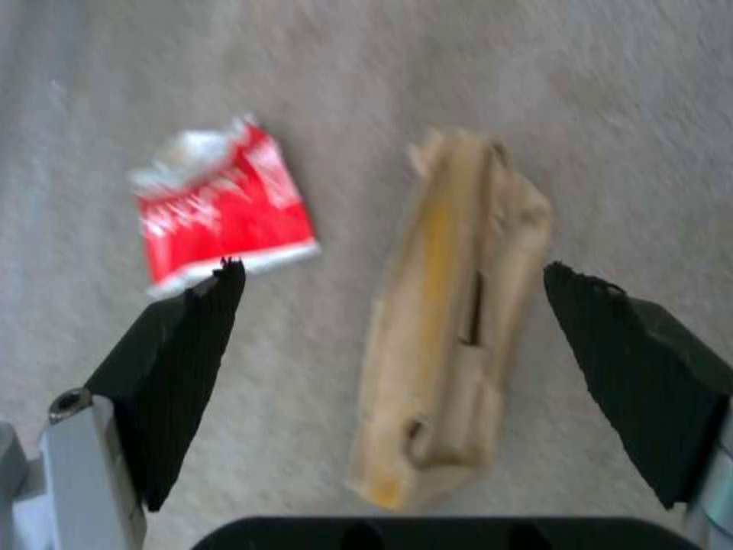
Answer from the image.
**distance camera the paper scrap at pixel (450, 320)
Round it.**
roughly 0.20 m

**In terms of distance to the camera, which is greater: the spot at (295, 373) or the spot at (603, 82)?**
the spot at (295, 373)

**What distance is the spot at (590, 27) from the camera at? Round it.**
roughly 0.23 m

